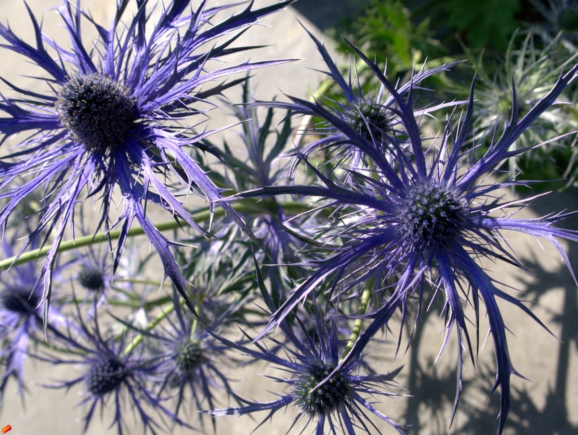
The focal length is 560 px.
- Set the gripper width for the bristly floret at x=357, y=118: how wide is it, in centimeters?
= 7
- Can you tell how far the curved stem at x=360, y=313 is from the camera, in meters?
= 0.19
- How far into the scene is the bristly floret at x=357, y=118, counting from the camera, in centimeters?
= 19
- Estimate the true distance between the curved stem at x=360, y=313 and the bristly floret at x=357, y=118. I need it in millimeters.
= 67
